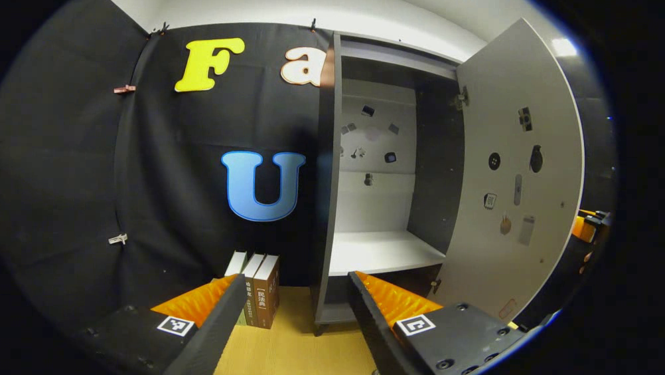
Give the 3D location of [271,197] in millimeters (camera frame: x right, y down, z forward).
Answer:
(-242, 48, 816)

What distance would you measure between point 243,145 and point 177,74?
483 mm

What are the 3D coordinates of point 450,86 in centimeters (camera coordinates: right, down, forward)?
(38.4, -34.0, 51.7)

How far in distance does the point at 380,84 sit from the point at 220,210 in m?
0.85

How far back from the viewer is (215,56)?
0.63m

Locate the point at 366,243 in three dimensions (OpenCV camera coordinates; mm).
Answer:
(116, 208, 680)

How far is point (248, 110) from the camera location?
73.3 cm

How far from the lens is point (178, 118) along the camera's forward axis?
2.068 feet

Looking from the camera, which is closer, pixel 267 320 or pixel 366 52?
pixel 366 52

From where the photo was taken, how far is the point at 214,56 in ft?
2.08

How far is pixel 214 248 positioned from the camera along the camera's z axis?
753 millimetres

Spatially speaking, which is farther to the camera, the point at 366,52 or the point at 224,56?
the point at 224,56

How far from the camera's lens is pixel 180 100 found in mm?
619

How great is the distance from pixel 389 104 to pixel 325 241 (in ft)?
2.08

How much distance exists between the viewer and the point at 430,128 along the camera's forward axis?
2.224 feet

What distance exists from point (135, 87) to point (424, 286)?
4.538 ft

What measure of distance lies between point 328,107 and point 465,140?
15.22 inches

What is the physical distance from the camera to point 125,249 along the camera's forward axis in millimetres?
525

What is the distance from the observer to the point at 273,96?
2.491 ft

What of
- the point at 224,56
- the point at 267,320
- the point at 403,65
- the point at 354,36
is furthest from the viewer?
the point at 224,56

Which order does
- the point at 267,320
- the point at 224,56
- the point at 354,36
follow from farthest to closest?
the point at 224,56
the point at 267,320
the point at 354,36

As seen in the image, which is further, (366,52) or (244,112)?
(244,112)

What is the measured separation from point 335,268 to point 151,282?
0.89 m
